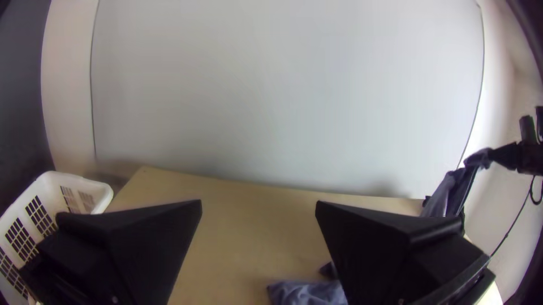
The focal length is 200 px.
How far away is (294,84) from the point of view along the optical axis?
54.3cm

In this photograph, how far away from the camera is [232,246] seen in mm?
350

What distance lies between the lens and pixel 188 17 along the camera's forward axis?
44.9 cm

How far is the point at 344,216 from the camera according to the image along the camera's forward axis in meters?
0.077

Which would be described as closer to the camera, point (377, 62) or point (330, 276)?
point (330, 276)

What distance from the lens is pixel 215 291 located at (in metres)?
0.256

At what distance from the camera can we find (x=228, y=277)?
28.6 cm

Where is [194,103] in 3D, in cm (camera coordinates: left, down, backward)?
(19.7, -16.4, -56.6)

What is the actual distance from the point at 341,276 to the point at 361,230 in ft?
0.093

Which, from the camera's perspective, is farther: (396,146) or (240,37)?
(396,146)

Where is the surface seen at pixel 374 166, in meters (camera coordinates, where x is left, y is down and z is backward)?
(-0.459, 0.040, -0.668)

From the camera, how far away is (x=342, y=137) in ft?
2.026

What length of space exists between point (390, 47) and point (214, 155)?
2.362ft

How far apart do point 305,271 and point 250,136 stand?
1.398 feet

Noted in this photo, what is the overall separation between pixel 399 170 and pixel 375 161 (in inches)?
6.48

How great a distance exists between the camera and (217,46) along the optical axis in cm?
49.3

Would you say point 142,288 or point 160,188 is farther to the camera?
point 160,188
